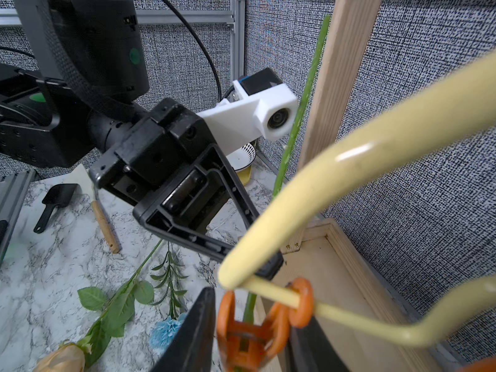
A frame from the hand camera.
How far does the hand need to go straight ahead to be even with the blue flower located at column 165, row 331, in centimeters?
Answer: About 13.1 cm
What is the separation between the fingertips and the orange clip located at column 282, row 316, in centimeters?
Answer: About 2.3 cm
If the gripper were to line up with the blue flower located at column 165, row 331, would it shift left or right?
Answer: Left
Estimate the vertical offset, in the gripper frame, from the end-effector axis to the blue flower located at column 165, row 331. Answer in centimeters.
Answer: Down 25.6 cm
